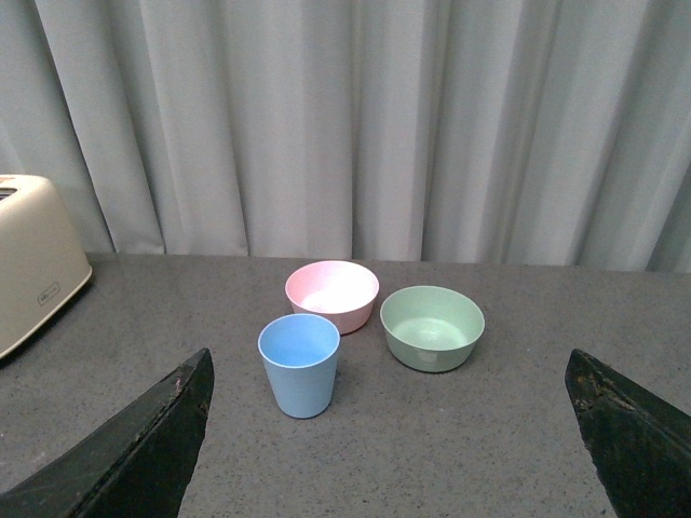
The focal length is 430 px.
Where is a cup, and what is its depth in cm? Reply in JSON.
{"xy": [298, 344], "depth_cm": 45.2}
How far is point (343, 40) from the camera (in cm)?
54.6
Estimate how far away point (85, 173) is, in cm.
65.1
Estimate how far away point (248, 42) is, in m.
0.554
